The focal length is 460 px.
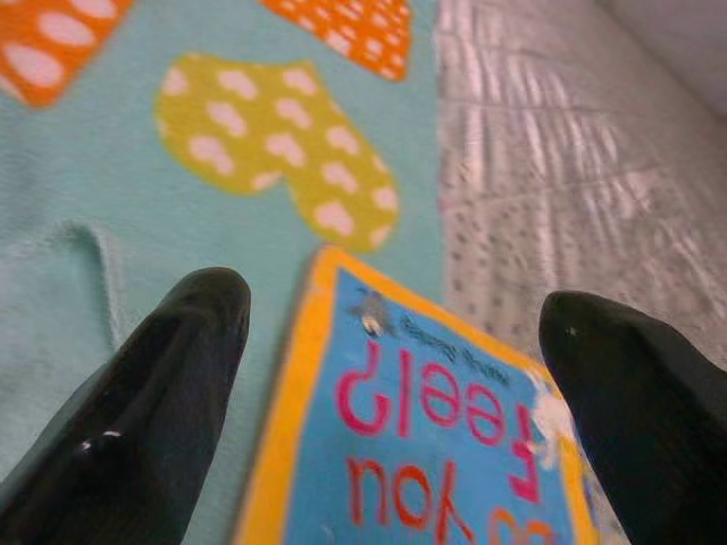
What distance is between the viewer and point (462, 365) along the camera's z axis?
21.3cm

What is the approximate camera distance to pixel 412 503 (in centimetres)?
15.9

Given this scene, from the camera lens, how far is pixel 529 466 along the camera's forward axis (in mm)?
204

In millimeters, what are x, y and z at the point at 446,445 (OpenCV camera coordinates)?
(30, 68, 182)

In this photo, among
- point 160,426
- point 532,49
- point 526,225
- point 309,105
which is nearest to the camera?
point 160,426

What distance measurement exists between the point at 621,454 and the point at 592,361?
16 mm

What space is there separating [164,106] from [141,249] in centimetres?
7.8

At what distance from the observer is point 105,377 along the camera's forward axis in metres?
0.063

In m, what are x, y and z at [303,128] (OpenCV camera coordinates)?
(-0.036, -0.077, 0.245)

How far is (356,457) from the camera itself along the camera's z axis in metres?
0.155

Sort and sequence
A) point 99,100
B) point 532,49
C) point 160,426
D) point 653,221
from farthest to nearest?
point 532,49, point 653,221, point 99,100, point 160,426

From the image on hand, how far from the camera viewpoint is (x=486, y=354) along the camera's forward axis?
22.8cm

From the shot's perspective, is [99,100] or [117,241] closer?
[117,241]

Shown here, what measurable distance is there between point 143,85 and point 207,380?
0.174 meters

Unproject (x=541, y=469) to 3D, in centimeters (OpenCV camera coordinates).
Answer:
(7.6, 8.9, 20.8)

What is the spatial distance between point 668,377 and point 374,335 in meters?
0.132

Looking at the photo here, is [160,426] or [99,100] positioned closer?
[160,426]

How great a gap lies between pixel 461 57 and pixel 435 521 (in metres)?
0.406

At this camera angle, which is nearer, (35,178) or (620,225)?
(35,178)

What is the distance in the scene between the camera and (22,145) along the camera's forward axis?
6.13 inches

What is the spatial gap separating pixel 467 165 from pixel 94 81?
0.232 meters

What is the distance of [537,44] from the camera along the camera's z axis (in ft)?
2.047

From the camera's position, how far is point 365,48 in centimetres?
33.0
